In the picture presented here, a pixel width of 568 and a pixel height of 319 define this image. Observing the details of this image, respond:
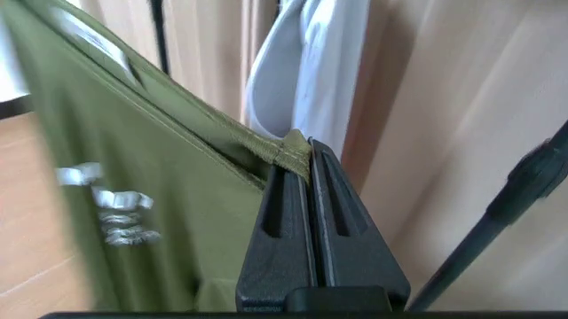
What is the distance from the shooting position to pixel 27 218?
1.07 meters

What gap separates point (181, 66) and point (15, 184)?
3.171 feet

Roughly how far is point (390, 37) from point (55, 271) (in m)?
1.18

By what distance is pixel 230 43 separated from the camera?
658 mm

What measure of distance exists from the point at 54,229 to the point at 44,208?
12.8 cm

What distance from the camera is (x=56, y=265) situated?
0.95 metres

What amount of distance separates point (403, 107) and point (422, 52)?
0.09 m

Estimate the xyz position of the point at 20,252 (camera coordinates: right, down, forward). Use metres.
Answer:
(-0.903, 0.320, 0.976)

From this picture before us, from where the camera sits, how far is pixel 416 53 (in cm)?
43.6

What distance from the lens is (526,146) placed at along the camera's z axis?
41.3 centimetres

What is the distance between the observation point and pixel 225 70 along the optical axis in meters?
0.71

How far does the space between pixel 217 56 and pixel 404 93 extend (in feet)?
1.45

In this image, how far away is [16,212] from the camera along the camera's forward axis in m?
1.09

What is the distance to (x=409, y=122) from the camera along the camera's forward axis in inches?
19.56

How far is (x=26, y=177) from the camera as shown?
1221 mm

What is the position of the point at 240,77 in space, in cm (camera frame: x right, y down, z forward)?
(-10.1, -19.8, 69.0)

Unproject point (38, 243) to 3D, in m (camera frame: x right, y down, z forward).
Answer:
(-0.868, 0.295, 1.006)
